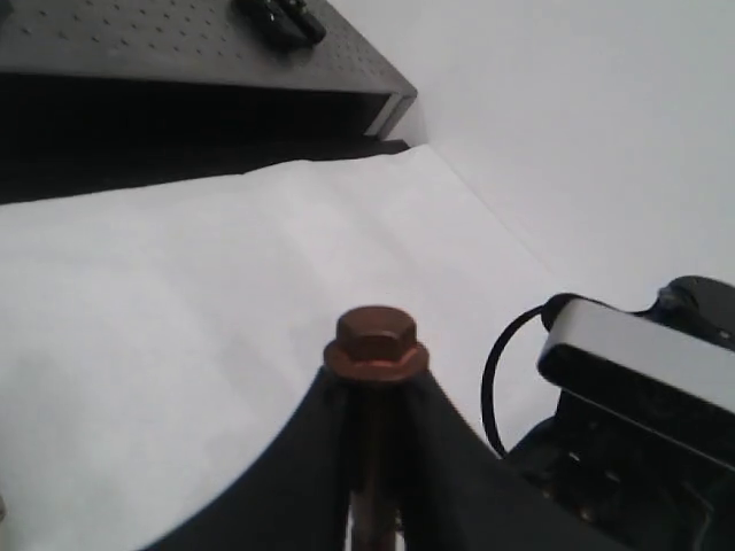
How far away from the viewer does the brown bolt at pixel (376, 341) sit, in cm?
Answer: Approx. 10.0 centimeters.
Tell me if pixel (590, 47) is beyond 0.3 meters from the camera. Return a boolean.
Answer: True
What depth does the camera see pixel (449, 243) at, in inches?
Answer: Approx. 27.2 inches.
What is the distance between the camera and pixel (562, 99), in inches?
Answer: Approx. 27.5 inches.
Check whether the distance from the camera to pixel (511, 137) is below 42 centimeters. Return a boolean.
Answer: False
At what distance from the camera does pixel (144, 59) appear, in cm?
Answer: Approx. 44.7 centimeters.
